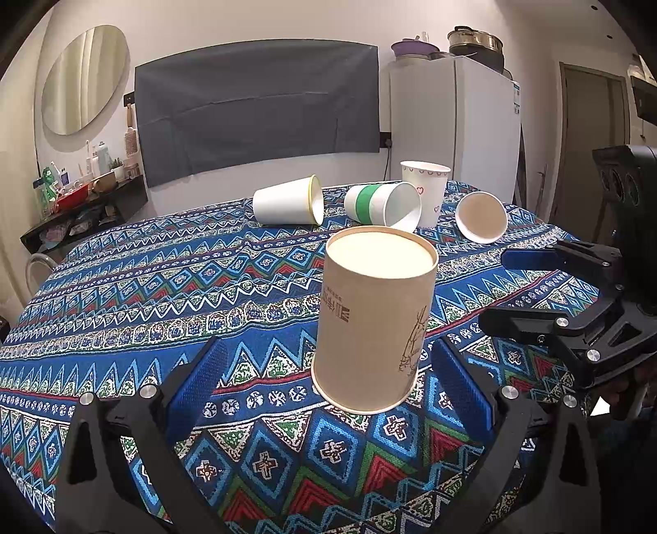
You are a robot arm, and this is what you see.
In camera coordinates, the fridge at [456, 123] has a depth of 764 millimeters.
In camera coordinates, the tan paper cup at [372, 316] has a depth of 98 millimeters.
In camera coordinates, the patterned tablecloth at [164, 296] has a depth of 220 millimeters.
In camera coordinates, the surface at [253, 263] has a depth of 272 millimeters.
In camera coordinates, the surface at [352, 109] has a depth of 1060 millimeters.
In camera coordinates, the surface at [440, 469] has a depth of 89 millimeters.
